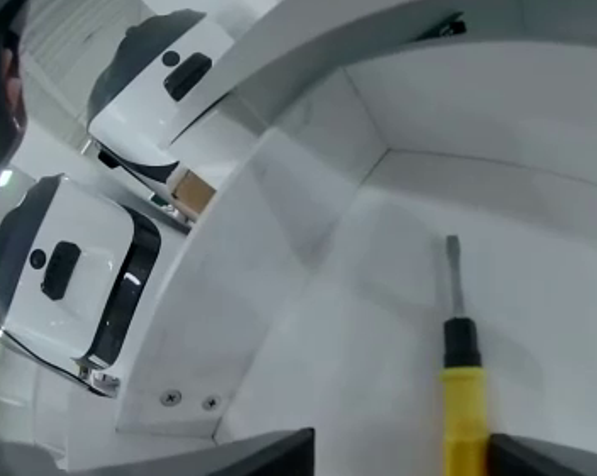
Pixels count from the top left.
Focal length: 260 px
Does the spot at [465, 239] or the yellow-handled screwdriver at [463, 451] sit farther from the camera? the spot at [465, 239]
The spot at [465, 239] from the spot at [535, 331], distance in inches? 2.5 inches
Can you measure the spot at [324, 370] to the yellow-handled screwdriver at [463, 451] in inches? 3.6 inches
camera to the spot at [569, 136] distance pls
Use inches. 3.3 inches
